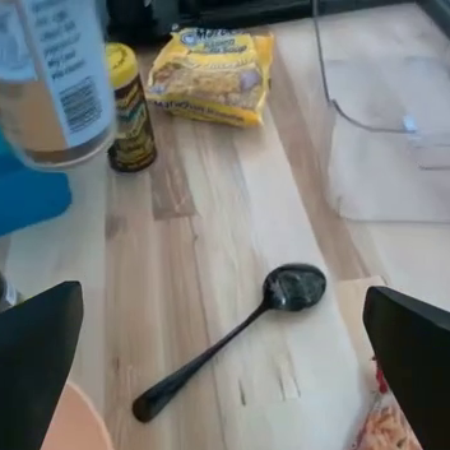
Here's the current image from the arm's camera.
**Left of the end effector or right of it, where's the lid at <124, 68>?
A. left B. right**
A. left

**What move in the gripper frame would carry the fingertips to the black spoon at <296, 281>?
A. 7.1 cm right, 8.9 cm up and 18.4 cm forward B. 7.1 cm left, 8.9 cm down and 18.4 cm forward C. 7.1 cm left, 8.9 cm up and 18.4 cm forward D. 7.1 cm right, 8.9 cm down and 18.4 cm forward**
D. 7.1 cm right, 8.9 cm down and 18.4 cm forward

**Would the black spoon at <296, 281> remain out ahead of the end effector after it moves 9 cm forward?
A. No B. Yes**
B. Yes

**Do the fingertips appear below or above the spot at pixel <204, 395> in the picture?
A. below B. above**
B. above

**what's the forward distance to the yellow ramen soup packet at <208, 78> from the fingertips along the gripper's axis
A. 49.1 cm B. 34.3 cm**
B. 34.3 cm

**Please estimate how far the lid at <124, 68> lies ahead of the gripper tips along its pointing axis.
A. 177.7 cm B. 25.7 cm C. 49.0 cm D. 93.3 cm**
B. 25.7 cm

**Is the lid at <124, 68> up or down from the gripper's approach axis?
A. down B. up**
B. up

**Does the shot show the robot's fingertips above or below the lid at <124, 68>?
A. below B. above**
A. below

